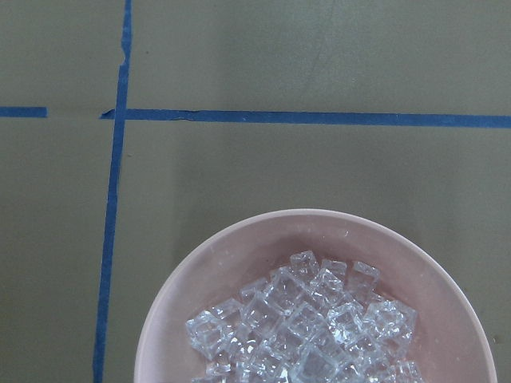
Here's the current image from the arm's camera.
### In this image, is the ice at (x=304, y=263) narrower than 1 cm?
no

